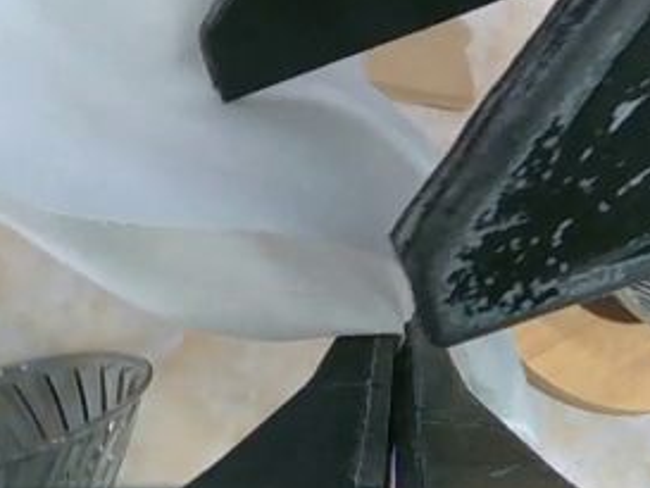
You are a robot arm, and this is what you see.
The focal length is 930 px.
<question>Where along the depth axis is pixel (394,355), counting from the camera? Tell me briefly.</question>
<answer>5 inches or so.</answer>
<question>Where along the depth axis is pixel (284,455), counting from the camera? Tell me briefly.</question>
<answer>3 inches or so.</answer>
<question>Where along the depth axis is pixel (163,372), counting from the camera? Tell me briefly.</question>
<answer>16 inches or so.</answer>
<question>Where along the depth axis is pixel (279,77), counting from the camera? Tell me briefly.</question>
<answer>6 inches or so.</answer>
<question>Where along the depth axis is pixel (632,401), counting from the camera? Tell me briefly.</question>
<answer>12 inches or so.</answer>
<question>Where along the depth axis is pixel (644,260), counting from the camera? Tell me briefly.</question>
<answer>4 inches or so.</answer>
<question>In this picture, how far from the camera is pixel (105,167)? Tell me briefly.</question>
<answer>6 inches or so.</answer>
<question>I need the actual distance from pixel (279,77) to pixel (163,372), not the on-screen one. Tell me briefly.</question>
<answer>11 inches or so.</answer>
